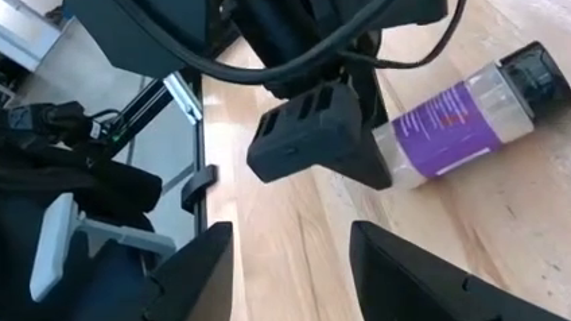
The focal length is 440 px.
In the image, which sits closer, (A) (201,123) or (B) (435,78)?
(B) (435,78)

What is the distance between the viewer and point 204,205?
481mm

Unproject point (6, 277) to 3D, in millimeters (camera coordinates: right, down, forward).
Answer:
(-724, 302, 1060)

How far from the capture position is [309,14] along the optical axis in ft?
0.760

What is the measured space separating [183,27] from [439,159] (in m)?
0.179

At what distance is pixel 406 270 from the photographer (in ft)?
0.258

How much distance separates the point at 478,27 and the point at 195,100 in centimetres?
37.6

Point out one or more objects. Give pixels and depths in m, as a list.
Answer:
- black cap (544, 72): 0.247 m

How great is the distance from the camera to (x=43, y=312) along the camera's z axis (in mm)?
1153

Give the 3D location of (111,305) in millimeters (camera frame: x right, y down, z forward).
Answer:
(-449, 373, 1079)

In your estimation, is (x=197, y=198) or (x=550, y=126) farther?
(x=197, y=198)

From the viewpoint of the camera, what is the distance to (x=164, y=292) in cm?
6.7

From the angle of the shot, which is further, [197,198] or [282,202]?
[197,198]

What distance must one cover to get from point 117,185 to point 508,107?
107.3 cm

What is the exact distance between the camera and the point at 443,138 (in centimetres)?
26.8

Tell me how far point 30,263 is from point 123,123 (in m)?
0.586

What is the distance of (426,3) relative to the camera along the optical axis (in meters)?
0.221

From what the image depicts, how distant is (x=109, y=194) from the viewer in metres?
1.081
